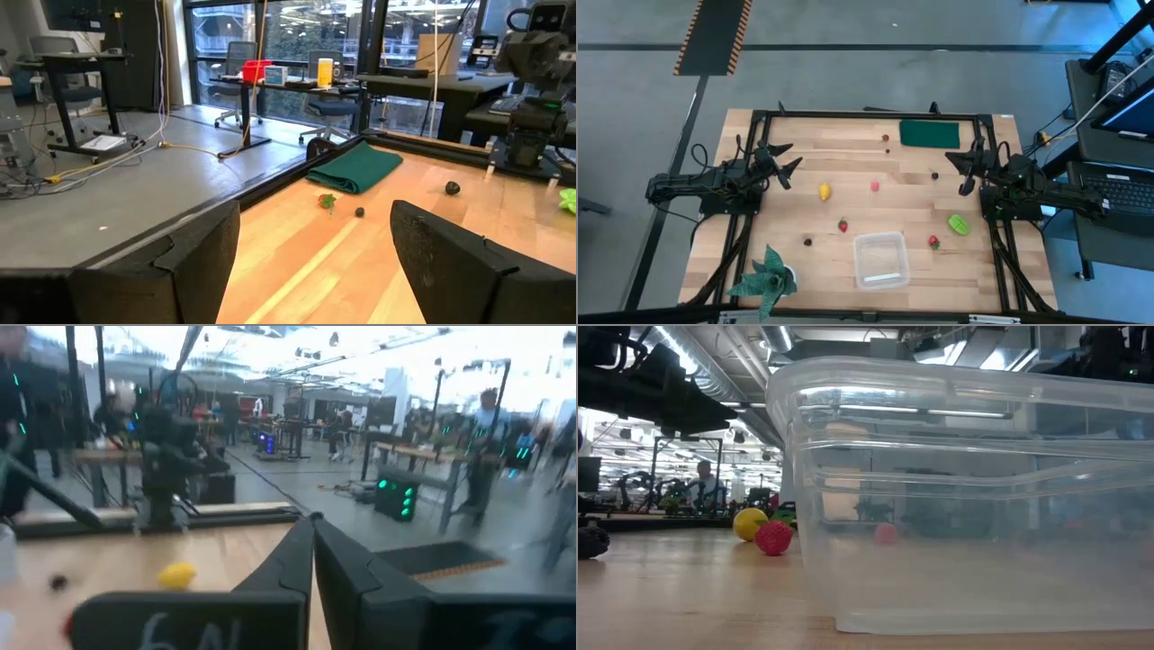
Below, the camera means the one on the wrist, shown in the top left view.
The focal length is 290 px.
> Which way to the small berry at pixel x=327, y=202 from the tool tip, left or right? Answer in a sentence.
To grasp the small berry at pixel x=327, y=202, the jaws have to slide right.
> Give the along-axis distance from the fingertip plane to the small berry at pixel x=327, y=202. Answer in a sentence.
The small berry at pixel x=327, y=202 lies ahead of the gripper tips, along the gripper axis, by 0.339 metres.
